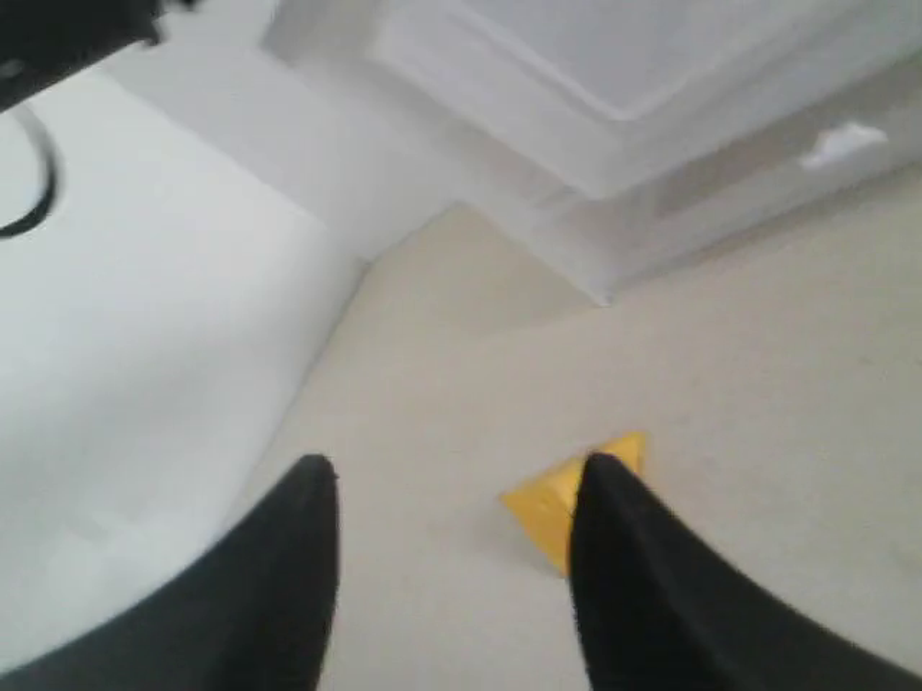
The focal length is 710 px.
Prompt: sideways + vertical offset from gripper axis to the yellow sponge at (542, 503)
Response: right: 1.5 in, then down: 4.2 in

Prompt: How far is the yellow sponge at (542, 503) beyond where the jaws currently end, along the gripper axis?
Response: 6.0 in

